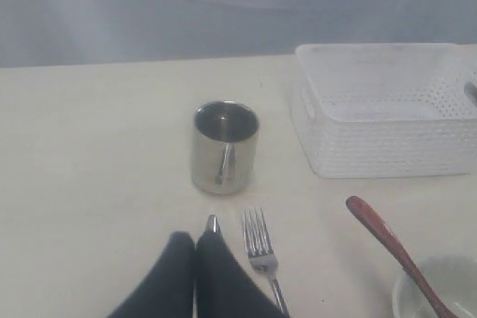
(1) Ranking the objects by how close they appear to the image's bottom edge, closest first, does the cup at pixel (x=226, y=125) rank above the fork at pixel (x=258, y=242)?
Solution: no
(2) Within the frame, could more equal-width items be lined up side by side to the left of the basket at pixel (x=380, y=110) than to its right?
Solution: yes
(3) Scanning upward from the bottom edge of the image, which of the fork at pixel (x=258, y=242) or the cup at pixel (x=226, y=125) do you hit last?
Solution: the cup
